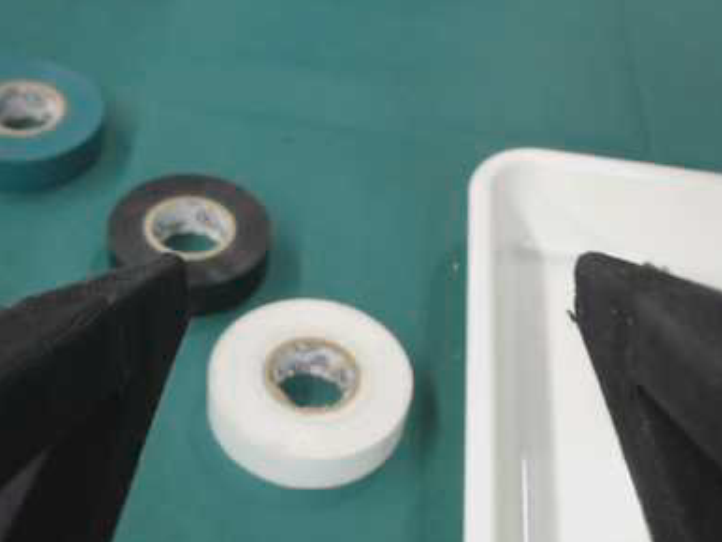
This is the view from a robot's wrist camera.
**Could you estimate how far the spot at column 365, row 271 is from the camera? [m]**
0.520 metres.

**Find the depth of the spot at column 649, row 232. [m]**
0.538 metres.

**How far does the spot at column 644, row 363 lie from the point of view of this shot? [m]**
0.130 metres.

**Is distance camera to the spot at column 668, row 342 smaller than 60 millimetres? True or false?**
False.

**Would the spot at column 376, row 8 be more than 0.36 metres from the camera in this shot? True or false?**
True.

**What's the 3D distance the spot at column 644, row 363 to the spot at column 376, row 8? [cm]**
55.9 centimetres.

